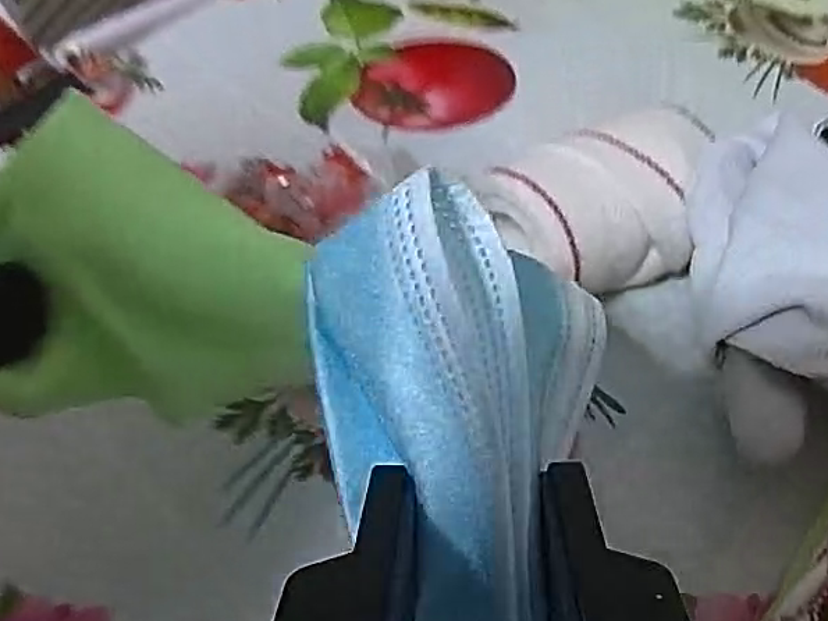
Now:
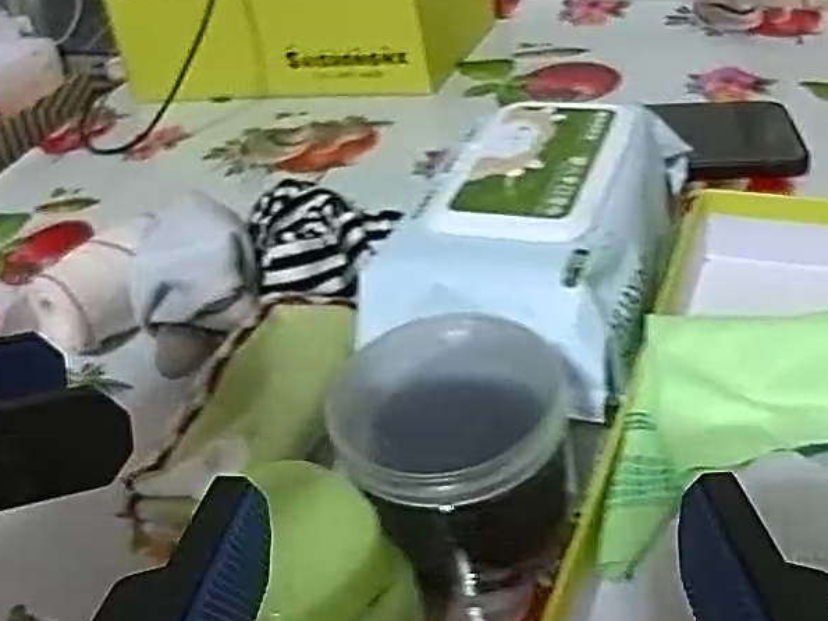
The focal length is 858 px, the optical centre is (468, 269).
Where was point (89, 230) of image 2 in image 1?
[507, 70]
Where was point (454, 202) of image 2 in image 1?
out of view
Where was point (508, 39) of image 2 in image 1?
out of view
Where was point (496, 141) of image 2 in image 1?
out of view
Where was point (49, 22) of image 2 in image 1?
out of view
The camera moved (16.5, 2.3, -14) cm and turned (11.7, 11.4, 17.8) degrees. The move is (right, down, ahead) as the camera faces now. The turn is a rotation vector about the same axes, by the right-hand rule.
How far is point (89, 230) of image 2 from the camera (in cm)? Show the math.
Same point in image 1: (507, 70)
Lens distortion: too large to triangulate
Depth by eye ≈ 48.8 cm
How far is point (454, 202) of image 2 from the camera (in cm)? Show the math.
Same point in image 1: out of view, so can't triangulate
Depth by eye ≈ 32.1 cm
